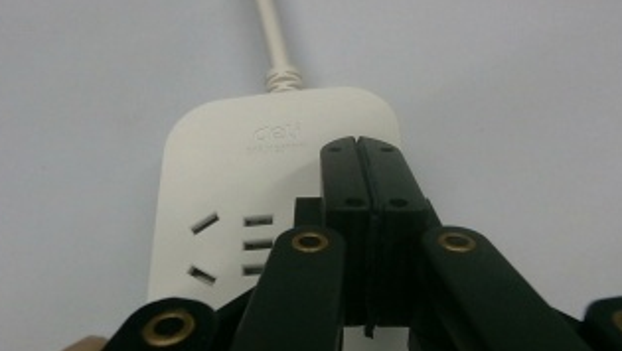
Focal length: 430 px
[request] Estimate the distance that separates the power strip seen at <233, 208> and the point at <275, 81>.
[reply] 58 millimetres
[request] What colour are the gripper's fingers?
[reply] The gripper's fingers are black.
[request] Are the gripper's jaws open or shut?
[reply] Shut, or very nearly so
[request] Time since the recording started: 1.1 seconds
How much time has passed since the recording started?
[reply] 1.1 seconds have passed since the recording started.
[request] How far off is the point at <472, 135> from the point at <155, 150>?
[reply] 120 millimetres
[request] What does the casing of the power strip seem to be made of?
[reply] Hard plastic
